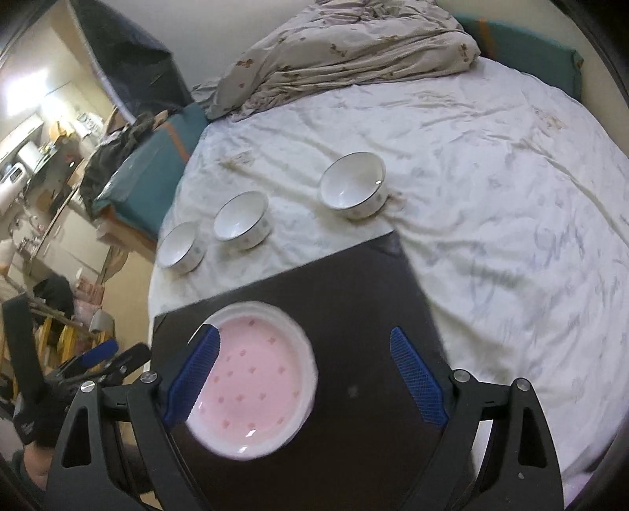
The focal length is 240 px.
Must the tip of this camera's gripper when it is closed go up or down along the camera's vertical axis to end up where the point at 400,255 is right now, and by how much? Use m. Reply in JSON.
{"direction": "up", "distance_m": 0.045}

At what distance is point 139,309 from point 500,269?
66.67 inches

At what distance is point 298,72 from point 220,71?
2.095 ft

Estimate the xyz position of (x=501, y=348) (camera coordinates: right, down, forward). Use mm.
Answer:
(201, 89, 174)

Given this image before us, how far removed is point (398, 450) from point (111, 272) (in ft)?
8.461

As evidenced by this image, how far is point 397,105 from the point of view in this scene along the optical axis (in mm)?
486

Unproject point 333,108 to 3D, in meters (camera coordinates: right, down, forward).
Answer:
(0.084, -0.441, 0.596)

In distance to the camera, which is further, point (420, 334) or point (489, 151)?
point (489, 151)

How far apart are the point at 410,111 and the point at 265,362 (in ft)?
1.925

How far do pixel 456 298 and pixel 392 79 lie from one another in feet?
2.482

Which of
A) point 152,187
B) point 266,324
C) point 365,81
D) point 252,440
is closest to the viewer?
point 252,440

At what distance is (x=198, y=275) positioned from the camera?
0.444 metres

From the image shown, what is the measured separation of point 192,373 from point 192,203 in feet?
1.973

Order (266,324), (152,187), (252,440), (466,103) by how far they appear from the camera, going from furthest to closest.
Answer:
(152,187) > (466,103) > (266,324) > (252,440)

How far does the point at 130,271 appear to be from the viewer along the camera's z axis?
1.592 m

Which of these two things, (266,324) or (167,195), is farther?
(167,195)

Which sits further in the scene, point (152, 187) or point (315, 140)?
point (152, 187)

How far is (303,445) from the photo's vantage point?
22.1cm

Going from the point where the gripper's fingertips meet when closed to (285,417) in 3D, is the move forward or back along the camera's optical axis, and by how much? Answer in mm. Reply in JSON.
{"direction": "forward", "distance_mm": 96}

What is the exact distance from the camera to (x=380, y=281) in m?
0.299

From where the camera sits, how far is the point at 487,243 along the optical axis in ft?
0.759

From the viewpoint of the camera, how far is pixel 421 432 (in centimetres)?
18.4

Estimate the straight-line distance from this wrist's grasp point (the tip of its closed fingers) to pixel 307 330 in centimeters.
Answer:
18.1

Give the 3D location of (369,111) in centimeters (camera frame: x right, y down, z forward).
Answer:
(16.3, -38.0, 51.2)

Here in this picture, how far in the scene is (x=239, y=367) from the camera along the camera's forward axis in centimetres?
28.6

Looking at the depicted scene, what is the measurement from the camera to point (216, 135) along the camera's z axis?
902 mm

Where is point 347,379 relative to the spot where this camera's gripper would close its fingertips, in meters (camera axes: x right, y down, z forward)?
(0.047, 0.098, 0.120)
